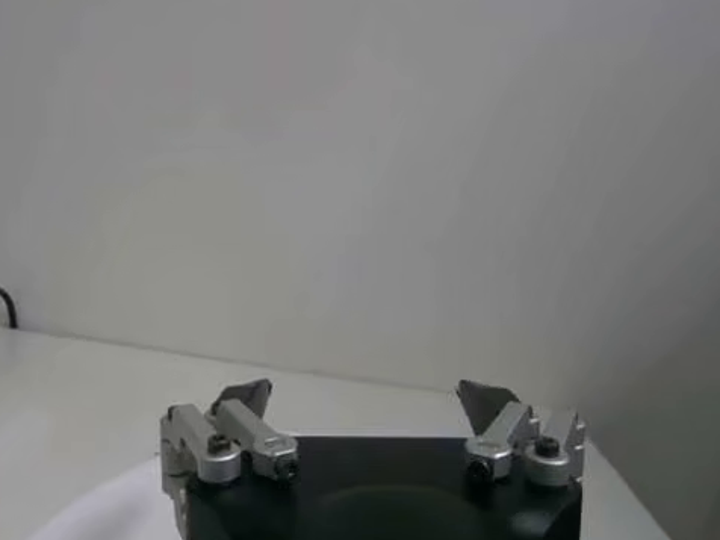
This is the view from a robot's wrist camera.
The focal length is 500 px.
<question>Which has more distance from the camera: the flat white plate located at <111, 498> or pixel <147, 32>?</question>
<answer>Pixel <147, 32>.</answer>
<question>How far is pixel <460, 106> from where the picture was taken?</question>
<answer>508 mm.</answer>
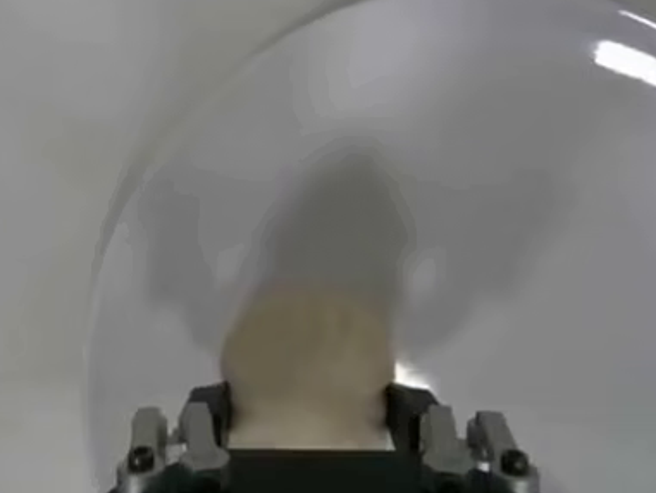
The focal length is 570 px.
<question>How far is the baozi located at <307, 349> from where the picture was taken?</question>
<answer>224 mm.</answer>
